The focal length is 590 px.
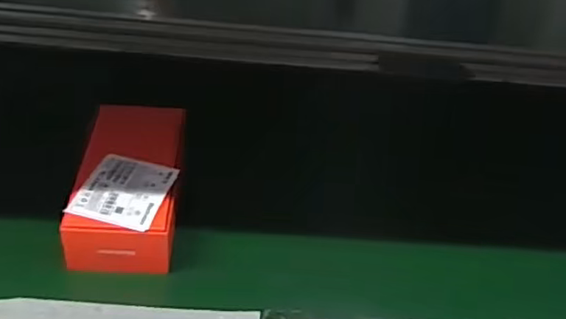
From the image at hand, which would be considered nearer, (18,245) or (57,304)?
(57,304)

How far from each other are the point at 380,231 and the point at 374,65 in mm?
262

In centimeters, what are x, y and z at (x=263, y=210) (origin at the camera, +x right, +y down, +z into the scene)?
(-3.1, 8.1, 94.6)

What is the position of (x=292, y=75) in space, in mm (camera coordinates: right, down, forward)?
(15, -130, 910)

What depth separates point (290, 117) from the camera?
927mm

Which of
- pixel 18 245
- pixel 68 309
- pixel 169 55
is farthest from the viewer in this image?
pixel 169 55

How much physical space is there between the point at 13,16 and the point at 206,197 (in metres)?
0.401

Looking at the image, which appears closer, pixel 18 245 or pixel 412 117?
pixel 18 245

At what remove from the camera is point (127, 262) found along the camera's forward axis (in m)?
0.526

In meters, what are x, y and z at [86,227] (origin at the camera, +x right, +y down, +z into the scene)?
(-0.170, 0.058, 0.509)

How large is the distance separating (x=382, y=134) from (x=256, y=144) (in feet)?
0.652

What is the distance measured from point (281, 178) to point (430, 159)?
23.5 cm

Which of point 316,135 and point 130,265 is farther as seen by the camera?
point 316,135

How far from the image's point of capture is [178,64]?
857 millimetres

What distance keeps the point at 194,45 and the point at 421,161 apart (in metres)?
0.391

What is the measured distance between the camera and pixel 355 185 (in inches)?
37.06

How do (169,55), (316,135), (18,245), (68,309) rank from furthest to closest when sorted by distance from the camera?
(316,135)
(169,55)
(18,245)
(68,309)

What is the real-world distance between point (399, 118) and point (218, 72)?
28.5cm

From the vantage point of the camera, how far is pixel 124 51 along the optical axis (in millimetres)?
817

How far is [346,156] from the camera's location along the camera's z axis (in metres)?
0.938

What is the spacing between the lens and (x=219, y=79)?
0.888 m

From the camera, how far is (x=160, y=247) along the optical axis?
1.707 ft

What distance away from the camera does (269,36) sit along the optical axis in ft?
3.180
